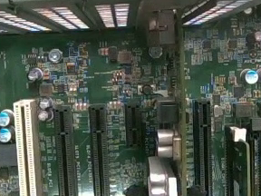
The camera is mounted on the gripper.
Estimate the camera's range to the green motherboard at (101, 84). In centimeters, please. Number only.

21.5

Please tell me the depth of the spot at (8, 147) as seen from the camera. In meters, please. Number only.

0.212

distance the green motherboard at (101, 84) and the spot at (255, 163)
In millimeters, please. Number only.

105

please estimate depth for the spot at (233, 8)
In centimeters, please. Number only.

13.4

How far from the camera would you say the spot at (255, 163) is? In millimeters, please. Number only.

218

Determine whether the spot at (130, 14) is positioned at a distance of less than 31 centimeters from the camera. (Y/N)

Y

